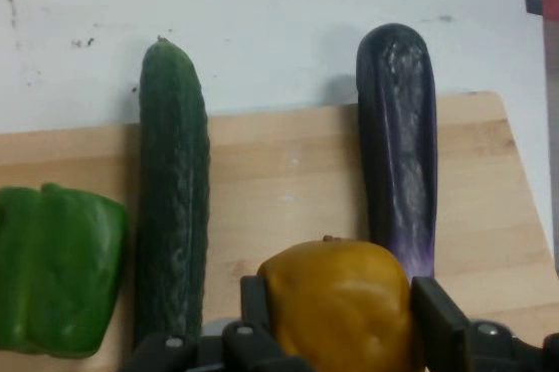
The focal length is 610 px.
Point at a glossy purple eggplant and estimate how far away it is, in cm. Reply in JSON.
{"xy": [394, 76], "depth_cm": 34.6}
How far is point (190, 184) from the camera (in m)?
0.307
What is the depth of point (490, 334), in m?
0.137
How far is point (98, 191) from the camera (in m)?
0.341
